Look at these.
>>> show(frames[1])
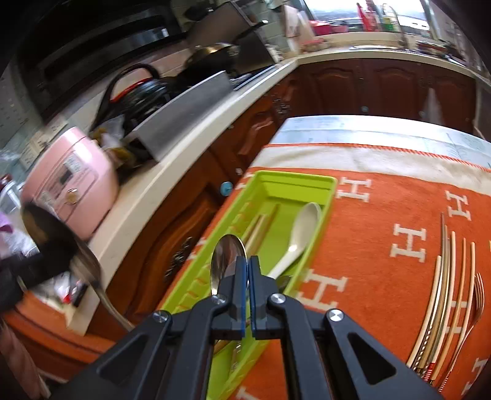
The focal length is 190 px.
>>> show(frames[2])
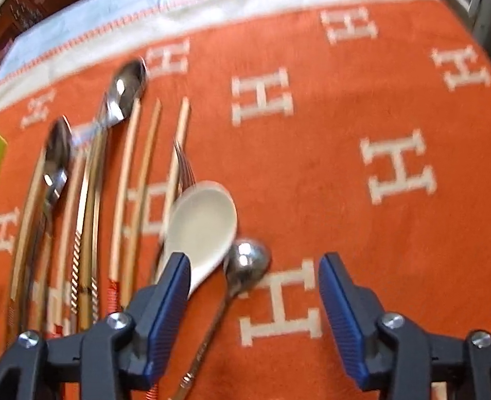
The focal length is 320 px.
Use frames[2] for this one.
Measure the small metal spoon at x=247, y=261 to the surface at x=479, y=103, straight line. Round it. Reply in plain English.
Close to 19 cm.
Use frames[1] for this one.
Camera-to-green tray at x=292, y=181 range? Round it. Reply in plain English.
22 cm.
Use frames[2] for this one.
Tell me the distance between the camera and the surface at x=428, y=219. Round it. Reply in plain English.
15 cm.
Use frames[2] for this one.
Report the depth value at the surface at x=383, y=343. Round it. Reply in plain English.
The camera is 7 cm from the surface at x=383, y=343.
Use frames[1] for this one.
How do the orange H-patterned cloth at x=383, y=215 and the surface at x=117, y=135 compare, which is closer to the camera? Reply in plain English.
The closer one is the orange H-patterned cloth at x=383, y=215.
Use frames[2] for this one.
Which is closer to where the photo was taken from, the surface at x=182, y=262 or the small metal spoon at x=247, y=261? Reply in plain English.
The surface at x=182, y=262, by the look of it.
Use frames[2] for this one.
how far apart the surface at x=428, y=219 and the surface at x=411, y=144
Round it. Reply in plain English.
Looks like 5 cm.
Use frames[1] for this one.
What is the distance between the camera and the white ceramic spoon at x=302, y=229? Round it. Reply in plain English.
Estimated at 20 cm.
